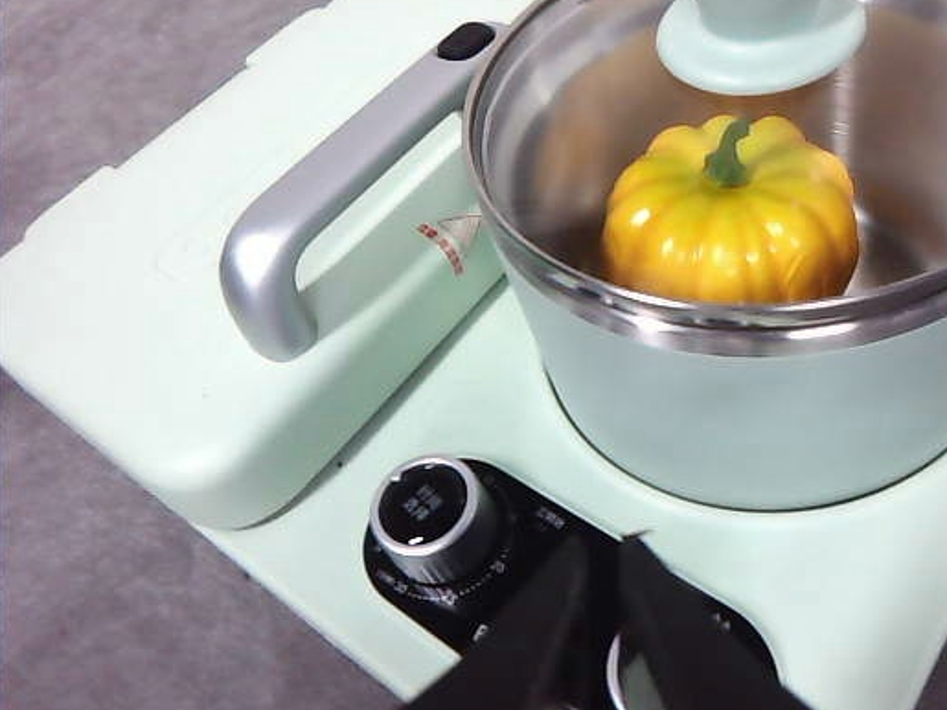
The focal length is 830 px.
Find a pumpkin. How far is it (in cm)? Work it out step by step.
Position in the image: (732, 212)
Edge pixels: (605, 209), (854, 209)
Span in the image = 854 - 605 = 249 px
Real span ~ 7.5 cm
Depth = focal length * real span / span in the image = 830 * 7.5 / 249 = 25.0 cm
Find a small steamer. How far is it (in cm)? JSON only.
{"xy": [769, 407], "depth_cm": 19.7}
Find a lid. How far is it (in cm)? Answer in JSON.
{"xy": [787, 39], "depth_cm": 19.1}
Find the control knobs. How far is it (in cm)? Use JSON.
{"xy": [434, 517], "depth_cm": 23.5}
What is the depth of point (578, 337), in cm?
20.6
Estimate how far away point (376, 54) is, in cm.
36.0
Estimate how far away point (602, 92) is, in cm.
26.2
